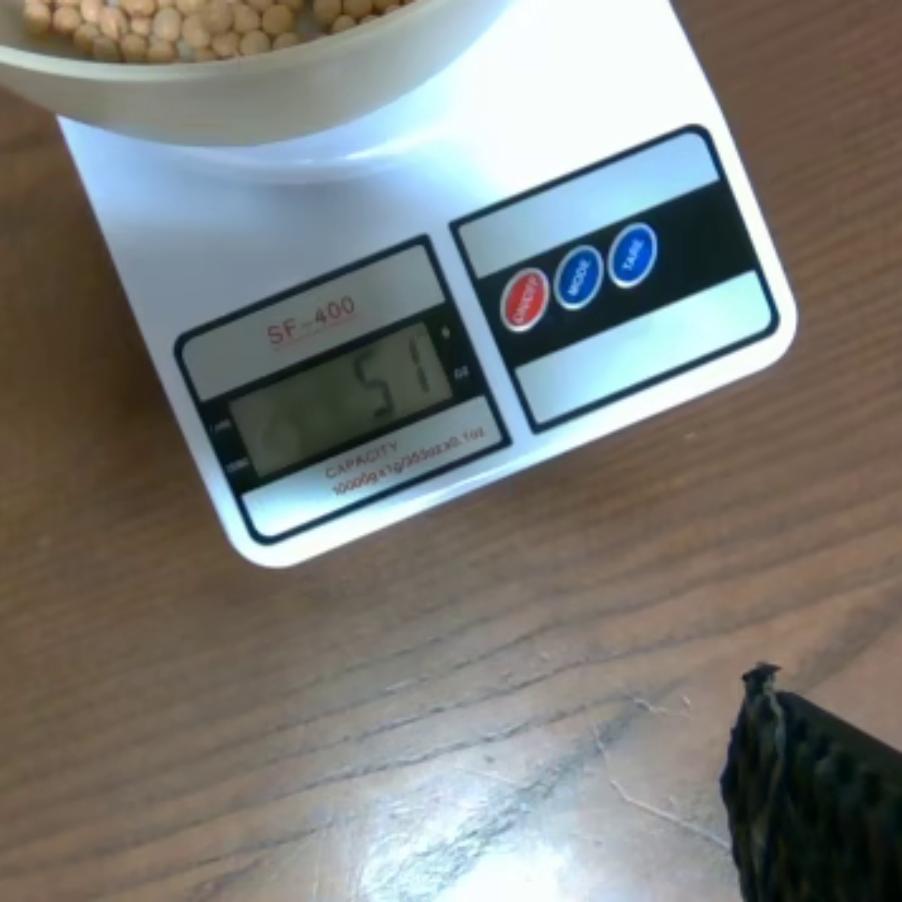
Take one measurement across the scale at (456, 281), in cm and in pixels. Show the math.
Actual size ≈ 14.9 cm
Opposite edges: (153, 353), (723, 125)
Size in pixels = √((723 − 153)² + (353 − 125)²) = 614 px
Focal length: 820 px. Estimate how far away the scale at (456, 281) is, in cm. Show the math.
Distance from the camera = focal length × actual size / size in pixels = 820 × 14.9 / 614 = 19.9 cm
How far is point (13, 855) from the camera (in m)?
0.211
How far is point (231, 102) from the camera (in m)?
0.131
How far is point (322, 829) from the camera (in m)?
0.209
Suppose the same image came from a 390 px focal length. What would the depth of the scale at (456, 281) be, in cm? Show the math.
Distance from the camera = focal length × actual size / size in pixels = 390 × 14.9 / 614 = 9.5 cm
